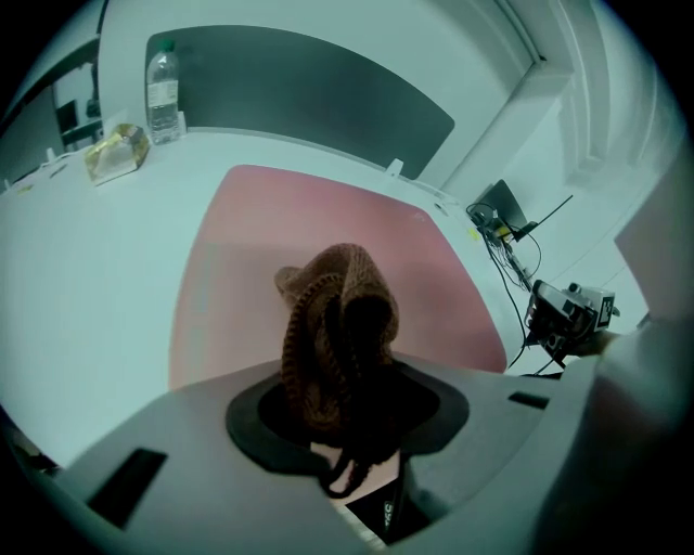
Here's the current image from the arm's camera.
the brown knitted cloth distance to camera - 7.5 cm
